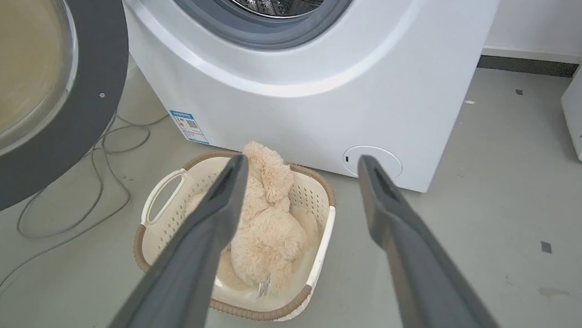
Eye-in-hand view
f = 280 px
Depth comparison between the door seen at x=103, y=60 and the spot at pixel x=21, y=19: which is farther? The door seen at x=103, y=60.
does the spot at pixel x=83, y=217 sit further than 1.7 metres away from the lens No.
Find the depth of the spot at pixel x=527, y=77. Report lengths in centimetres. Roughly 74.0 centimetres.
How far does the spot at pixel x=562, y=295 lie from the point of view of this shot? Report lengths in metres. Roughly 0.430 metres.
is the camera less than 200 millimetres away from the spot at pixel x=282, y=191 No.
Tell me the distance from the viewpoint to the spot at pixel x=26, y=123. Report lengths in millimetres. Roughly 379 millimetres.
